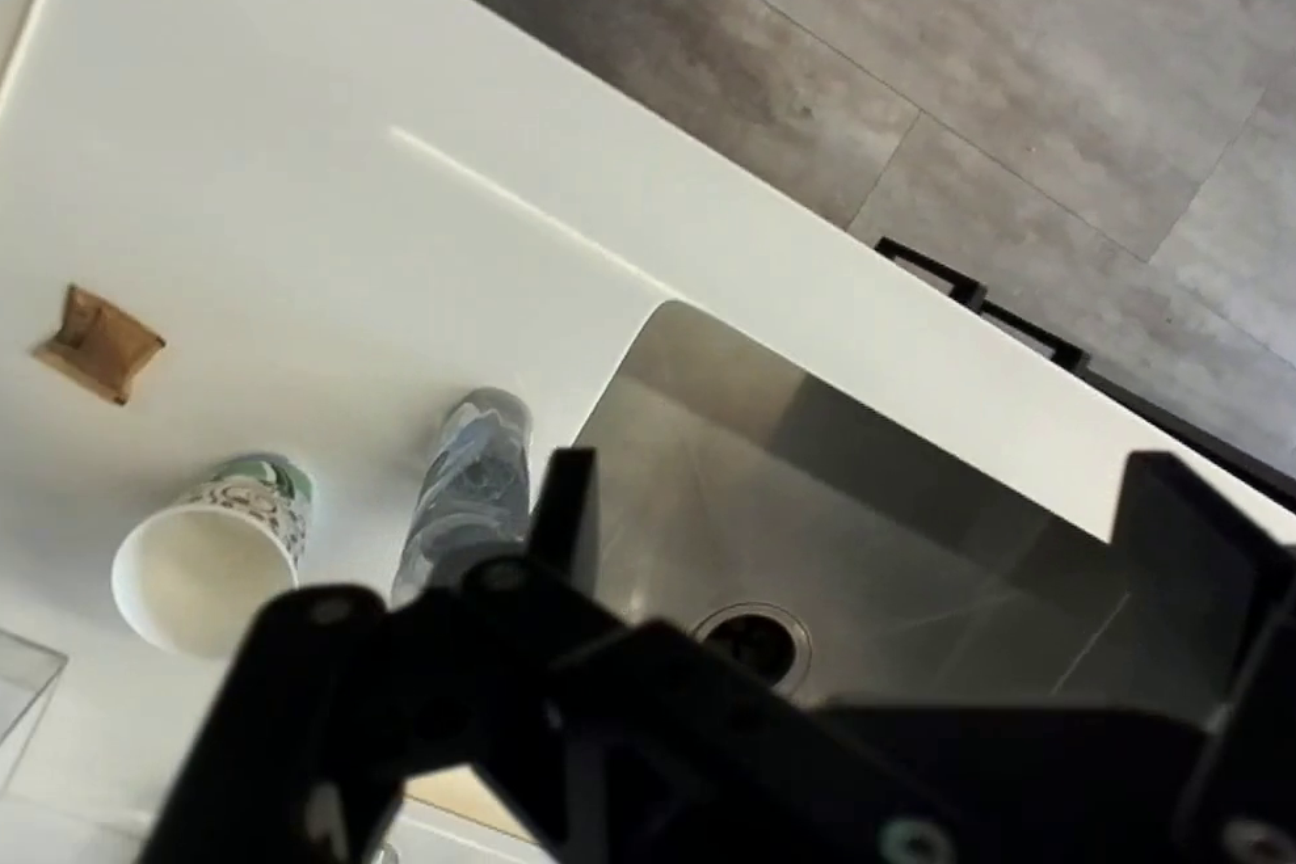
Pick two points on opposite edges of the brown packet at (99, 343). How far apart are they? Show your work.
Real span: about 4.9 cm
Edge pixels: (76, 381), (120, 310)
Apparent span = sqrt((120 - 76)^2 + (381 - 310)^2) = 84 px
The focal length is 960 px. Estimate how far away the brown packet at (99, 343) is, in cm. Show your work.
Depth = focal length * real span / apparent span = 960 * 4.9 / 84 = 56.0 cm
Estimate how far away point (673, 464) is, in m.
0.805
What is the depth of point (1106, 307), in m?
1.571
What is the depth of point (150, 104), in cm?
51.2
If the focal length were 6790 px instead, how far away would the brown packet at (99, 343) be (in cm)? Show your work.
Depth = focal length * real span / apparent span = 6790 * 4.9 / 84 = 396.1 cm
